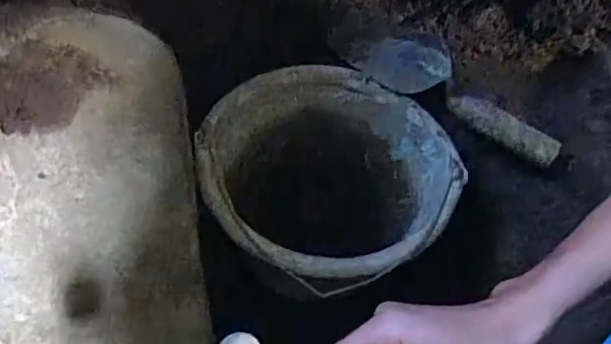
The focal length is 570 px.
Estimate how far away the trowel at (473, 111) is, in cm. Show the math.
Edge pixels: (373, 46), (561, 144)
Actual size ≈ 23.0 cm
Size in pixels = sqrt((561 - 373)^2 + (144 - 46)^2) = 212 px
Depth = focal length * actual size / size in pixels = 570 * 23.0 / 212 = 61.8 cm
